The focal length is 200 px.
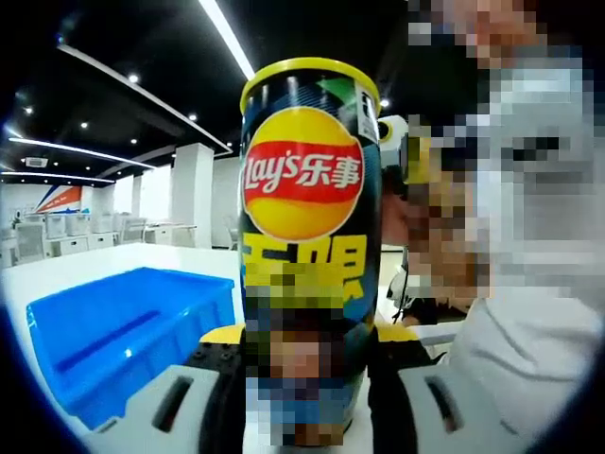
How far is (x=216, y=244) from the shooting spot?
463.1cm

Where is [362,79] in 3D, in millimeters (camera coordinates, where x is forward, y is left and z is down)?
(60, -21, -59)

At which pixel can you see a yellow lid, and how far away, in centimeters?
(310, 64), 5.3 centimeters

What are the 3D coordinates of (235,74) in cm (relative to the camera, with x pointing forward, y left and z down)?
(200.6, 101.7, -217.2)

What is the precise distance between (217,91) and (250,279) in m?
3.429

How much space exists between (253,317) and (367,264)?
45 millimetres

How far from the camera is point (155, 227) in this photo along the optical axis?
2.205 m

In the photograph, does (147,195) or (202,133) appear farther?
(147,195)

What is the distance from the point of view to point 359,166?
61 millimetres

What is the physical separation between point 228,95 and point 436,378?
3.550 meters

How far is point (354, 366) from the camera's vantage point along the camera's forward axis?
0.070 metres

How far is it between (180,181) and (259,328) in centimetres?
462.5

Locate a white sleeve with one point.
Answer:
[529,359]

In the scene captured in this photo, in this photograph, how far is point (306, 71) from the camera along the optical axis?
5.4cm

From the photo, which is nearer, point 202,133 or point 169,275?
point 169,275

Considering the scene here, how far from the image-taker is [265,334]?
0.212 feet

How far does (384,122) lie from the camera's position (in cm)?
18.7

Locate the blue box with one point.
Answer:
[124, 331]

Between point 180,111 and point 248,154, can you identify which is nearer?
point 248,154

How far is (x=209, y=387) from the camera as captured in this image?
1.76 inches
